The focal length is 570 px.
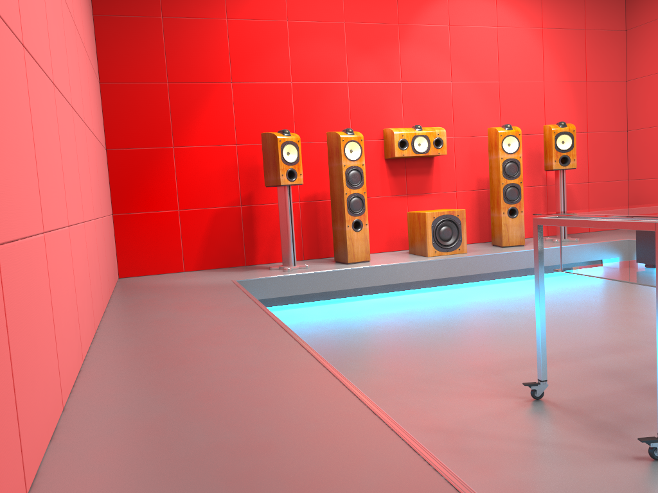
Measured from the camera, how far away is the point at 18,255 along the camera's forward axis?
124cm

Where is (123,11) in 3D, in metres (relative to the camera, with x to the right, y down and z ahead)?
(-1.56, -1.79, 4.33)

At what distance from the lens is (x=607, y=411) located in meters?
1.97

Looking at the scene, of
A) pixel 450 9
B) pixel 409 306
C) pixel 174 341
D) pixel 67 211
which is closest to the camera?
pixel 67 211

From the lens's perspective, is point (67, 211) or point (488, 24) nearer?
point (67, 211)

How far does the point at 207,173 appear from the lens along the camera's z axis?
4.60 meters

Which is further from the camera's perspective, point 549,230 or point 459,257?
point 549,230

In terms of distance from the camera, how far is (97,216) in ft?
10.3

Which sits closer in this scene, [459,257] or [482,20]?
[459,257]

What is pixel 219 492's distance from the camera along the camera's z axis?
1100 mm

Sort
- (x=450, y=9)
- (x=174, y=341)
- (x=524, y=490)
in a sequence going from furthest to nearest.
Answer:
(x=450, y=9) → (x=174, y=341) → (x=524, y=490)

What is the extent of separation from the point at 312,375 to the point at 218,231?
305 centimetres

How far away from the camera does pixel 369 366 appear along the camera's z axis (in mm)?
2645

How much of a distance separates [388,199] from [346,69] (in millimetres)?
1179

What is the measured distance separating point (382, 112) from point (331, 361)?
289 centimetres

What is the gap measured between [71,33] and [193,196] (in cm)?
200

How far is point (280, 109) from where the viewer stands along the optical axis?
4.74 metres

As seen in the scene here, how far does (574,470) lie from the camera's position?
1584mm

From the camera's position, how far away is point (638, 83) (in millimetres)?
5650

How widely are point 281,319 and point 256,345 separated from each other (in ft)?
5.25

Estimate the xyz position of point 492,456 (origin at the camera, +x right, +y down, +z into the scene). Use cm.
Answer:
(49, 63, 170)

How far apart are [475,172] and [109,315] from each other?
361cm

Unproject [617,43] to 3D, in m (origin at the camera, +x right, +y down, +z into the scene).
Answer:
(2.89, -2.03, 5.71)
